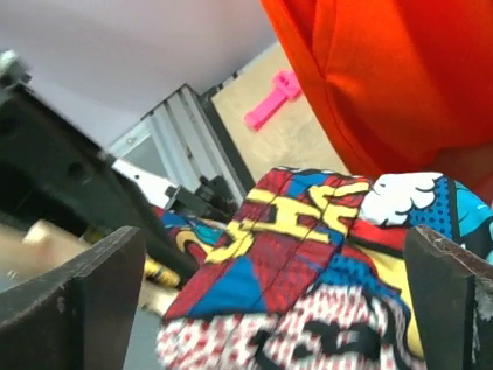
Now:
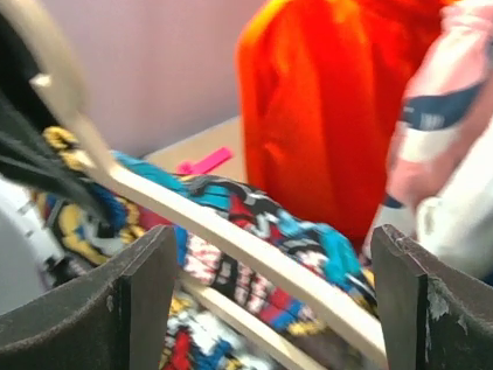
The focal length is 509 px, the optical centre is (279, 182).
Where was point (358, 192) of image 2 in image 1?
[480, 93]
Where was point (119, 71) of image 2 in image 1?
out of view
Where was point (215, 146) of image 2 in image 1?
hidden
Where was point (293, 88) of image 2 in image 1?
[342, 0]
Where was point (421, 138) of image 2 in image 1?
out of view
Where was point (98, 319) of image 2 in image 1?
on the gripper
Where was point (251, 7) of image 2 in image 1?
out of view
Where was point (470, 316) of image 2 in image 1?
on the gripper
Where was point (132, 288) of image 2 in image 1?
on the gripper
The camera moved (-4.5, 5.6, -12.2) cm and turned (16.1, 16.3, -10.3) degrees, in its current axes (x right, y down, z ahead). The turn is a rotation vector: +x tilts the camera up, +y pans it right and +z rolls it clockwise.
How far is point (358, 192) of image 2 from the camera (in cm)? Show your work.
Match in image 1: (480, 93)
Lens distortion: small
With the camera's turn undone = (480, 93) rotated by (-16.1, -16.3, 10.3) degrees = (325, 261)
Disparity in y = 261 - 192 = 69 px
Pixels from centre = 261 - 182 = 79 px
Depth = (focal length * move down - pixels from centre * move ahead) / disparity = (509 * 5.6 - 79 * (-12.2)) / 69 = (2850.4 - (-963.8)) / 69 = 3814.2 / 69 = 55.3 cm
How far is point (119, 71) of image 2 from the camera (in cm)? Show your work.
Match in image 1: out of view, so can't triangulate
Depth by eye ≈ 82.2 cm
